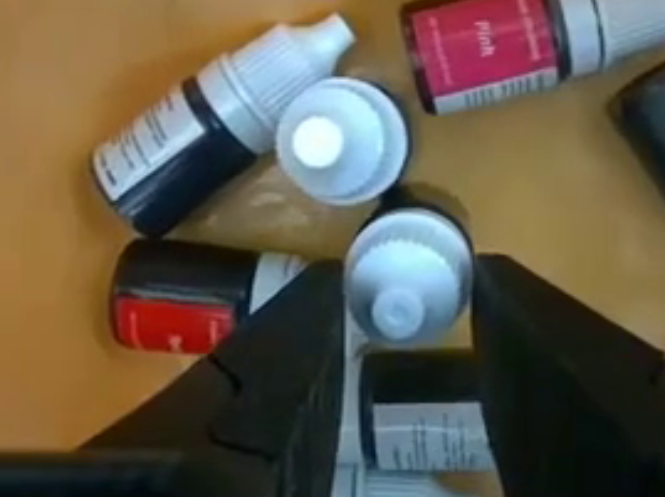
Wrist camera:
Q: Would the white-capped bottle near 191,144 be cut away before the middle if you cropped the photo bit by bit from its right side?
A: No.
Q: Seen from the camera, which direction should I sweep my arm to get from the white-capped bottle near 191,144 over to the red label near 480,35: left or right?
A: Right.
